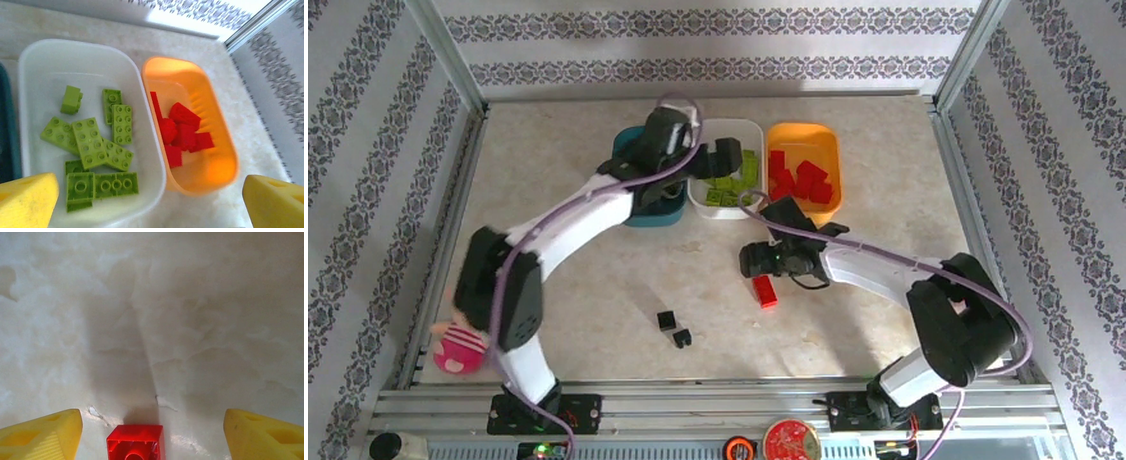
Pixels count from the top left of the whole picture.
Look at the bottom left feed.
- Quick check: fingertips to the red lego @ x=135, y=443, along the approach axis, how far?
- ~0.009 m
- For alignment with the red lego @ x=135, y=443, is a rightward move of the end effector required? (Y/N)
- N
